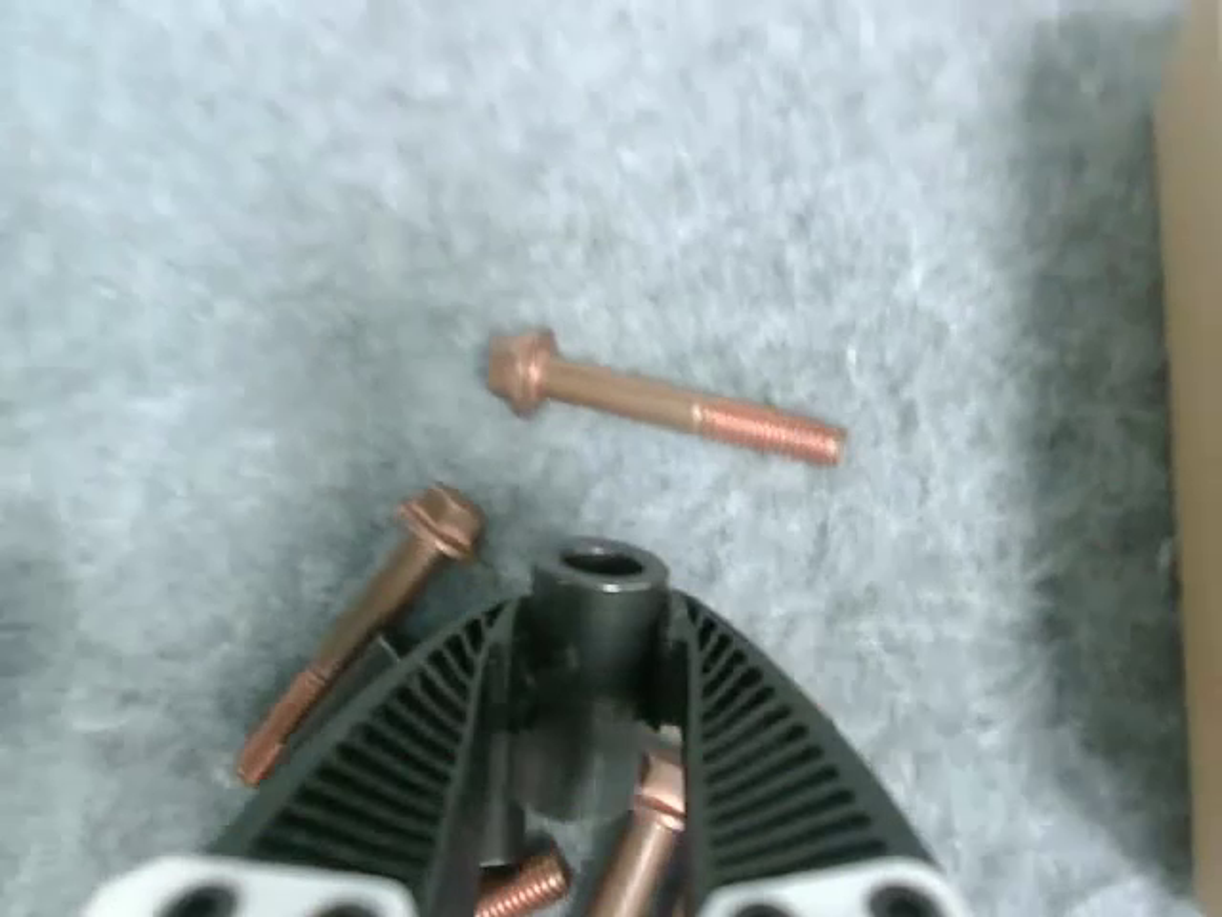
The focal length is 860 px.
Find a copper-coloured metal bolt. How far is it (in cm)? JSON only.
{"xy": [527, 371], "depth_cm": 17.7}
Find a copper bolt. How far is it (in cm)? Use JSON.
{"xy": [443, 520], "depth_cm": 17.3}
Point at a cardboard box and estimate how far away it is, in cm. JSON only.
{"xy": [1190, 106], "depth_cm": 14.8}
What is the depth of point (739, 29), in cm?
20.3
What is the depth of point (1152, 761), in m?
0.145
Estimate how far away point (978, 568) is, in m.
0.160
